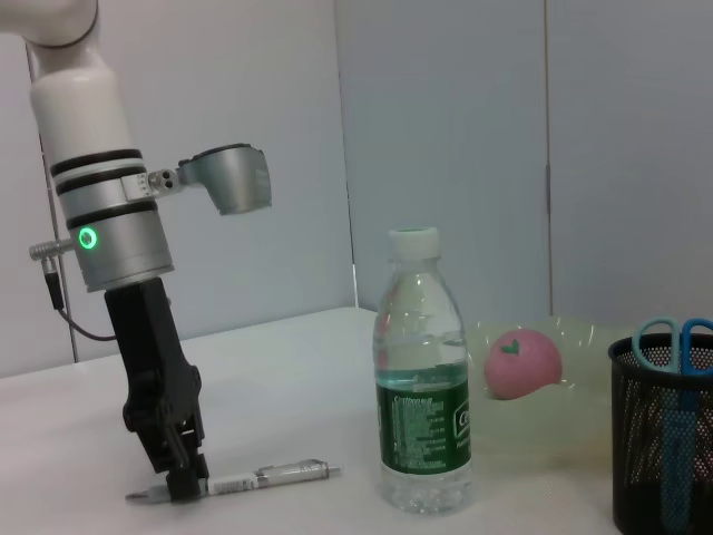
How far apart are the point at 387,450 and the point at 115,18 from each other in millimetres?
640

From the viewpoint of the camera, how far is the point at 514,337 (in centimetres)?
57.4

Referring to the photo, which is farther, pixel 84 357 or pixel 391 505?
pixel 84 357

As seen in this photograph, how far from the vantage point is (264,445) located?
1.802 ft

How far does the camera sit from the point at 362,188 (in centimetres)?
95.0

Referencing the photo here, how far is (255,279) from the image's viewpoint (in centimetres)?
94.0

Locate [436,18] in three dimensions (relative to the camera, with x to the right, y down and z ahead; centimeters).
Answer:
(8.1, -28.2, 76.2)

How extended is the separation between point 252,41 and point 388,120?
0.683 feet

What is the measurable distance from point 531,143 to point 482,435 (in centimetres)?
30.7

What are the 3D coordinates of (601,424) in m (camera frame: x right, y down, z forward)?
(0.163, 0.107, 0.468)

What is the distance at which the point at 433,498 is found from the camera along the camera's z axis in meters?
0.419

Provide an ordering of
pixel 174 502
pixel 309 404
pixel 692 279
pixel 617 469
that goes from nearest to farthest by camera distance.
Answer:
pixel 617 469 < pixel 174 502 < pixel 692 279 < pixel 309 404

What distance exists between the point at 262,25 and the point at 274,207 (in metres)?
0.240

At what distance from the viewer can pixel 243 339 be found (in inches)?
34.84

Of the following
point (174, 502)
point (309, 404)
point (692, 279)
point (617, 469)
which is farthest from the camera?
point (309, 404)

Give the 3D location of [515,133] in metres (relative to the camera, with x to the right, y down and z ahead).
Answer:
(0.153, -0.138, 0.687)

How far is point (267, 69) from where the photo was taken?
2.970 ft

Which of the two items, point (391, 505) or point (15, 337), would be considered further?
point (15, 337)

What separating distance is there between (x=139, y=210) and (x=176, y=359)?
100 mm

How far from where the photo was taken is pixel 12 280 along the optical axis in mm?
792

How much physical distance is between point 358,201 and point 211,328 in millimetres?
271

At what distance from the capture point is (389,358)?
41.4 cm

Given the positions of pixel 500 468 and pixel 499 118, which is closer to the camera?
pixel 500 468
